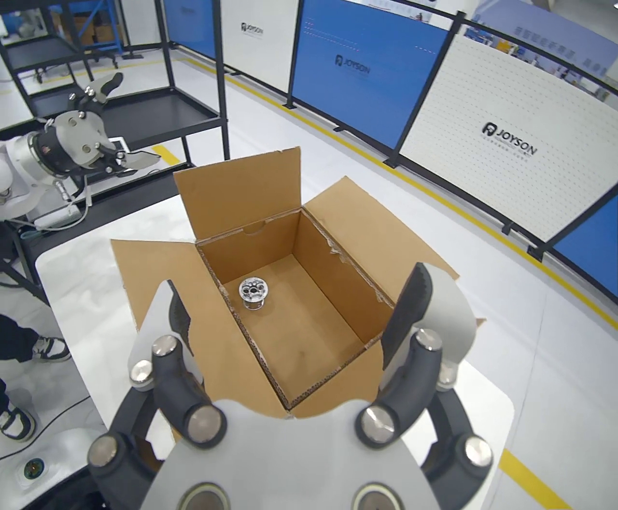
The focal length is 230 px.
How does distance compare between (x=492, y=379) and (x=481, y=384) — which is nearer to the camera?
(x=481, y=384)

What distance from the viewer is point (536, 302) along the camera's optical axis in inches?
59.31

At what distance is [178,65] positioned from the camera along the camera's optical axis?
9.634ft

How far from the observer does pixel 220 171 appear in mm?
366

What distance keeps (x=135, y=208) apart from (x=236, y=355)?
3.150 ft

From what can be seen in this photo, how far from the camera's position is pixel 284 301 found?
51.6 cm

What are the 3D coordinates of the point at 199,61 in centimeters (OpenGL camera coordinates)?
(-149.2, 286.8, -315.3)

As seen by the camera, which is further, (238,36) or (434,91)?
(238,36)

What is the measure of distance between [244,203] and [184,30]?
14.403 ft

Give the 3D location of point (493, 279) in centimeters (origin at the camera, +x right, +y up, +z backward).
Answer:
(132.6, -14.7, -155.9)

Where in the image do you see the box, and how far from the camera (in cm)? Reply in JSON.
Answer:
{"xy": [241, 189], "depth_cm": 40.5}

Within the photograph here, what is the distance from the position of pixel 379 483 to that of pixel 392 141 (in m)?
2.65

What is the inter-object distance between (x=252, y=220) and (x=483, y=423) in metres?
0.61

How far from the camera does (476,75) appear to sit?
1551mm

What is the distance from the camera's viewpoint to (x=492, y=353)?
3.995ft

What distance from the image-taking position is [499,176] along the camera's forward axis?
5.878ft

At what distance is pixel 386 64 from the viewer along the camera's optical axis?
6.168ft
